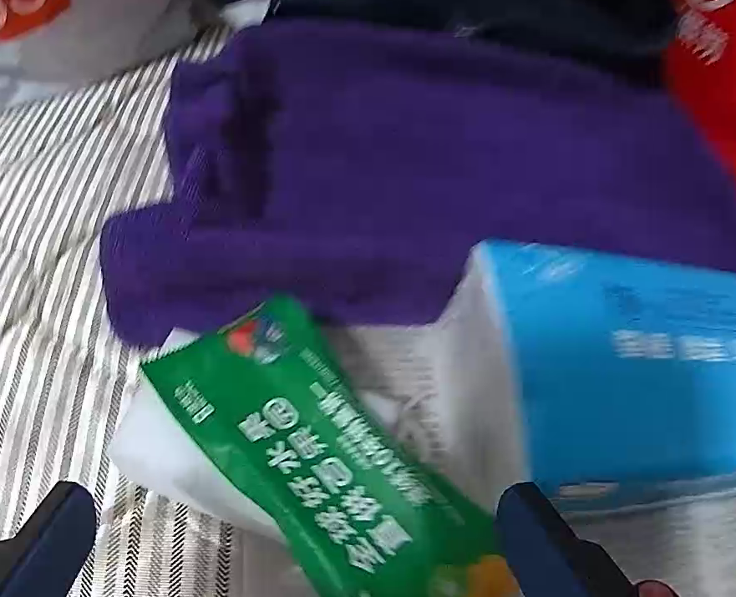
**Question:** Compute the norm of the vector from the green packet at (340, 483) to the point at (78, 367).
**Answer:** Approx. 12.2 cm

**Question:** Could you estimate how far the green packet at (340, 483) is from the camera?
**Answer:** Approx. 13.5 cm

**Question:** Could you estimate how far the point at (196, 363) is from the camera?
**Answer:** Approx. 15.4 cm

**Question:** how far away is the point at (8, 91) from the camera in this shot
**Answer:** Approx. 27.9 cm

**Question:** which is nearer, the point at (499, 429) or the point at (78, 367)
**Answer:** The point at (499, 429)

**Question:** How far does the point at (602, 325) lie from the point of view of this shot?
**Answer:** Approx. 14.9 cm

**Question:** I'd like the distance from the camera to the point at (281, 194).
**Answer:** Approx. 24.6 cm

